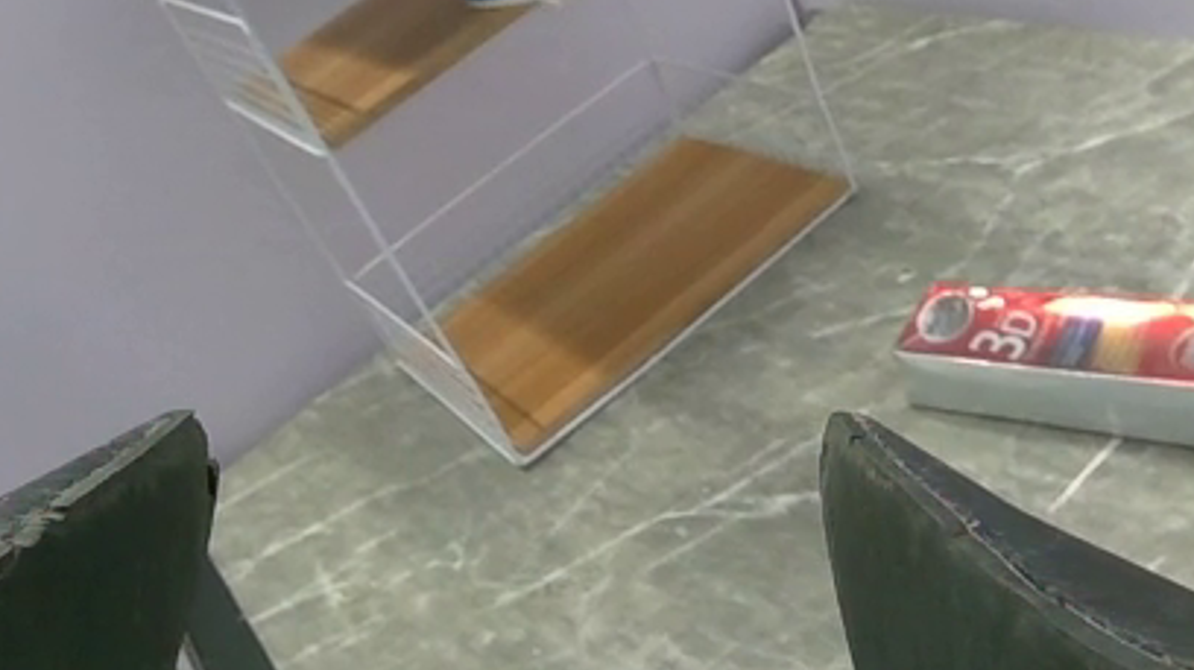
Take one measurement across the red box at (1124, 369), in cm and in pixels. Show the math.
True size ≈ 6.7 cm
Endpoints: (1116, 434), (1133, 297)
Size in the image = √((1133 − 1116)² + (434 − 297)²) = 138 px
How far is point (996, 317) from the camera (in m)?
0.586
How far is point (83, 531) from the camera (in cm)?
10.9
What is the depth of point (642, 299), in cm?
77.9
